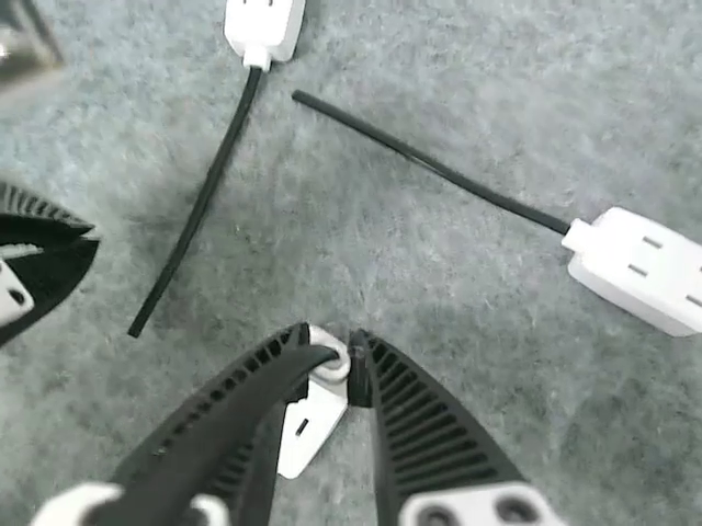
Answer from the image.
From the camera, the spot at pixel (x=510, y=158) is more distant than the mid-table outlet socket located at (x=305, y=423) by three centimetres.
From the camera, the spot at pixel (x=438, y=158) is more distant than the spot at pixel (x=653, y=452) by four centimetres.
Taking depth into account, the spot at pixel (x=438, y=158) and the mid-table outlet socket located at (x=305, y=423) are thirteen centimetres apart.
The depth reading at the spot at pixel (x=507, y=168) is twenty-two centimetres.
